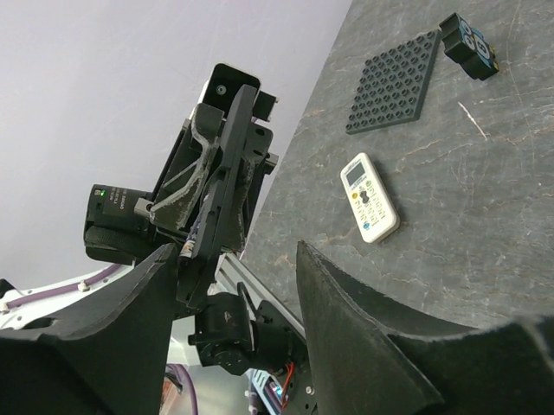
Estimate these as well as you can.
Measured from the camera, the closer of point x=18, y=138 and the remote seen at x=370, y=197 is the remote seen at x=370, y=197.
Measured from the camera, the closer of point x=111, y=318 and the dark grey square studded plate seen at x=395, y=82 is point x=111, y=318.
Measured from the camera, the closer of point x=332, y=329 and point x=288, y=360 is point x=332, y=329.
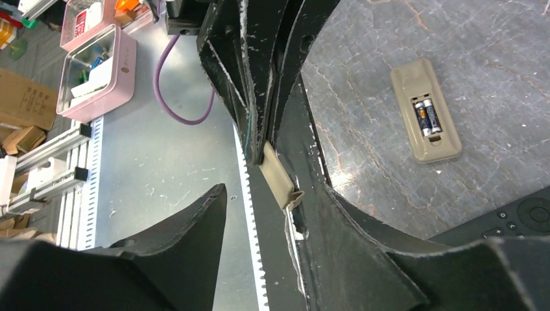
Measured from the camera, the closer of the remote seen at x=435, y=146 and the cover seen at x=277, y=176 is the cover.
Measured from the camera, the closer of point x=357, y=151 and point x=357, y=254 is point x=357, y=254.
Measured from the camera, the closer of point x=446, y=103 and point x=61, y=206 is point x=446, y=103.
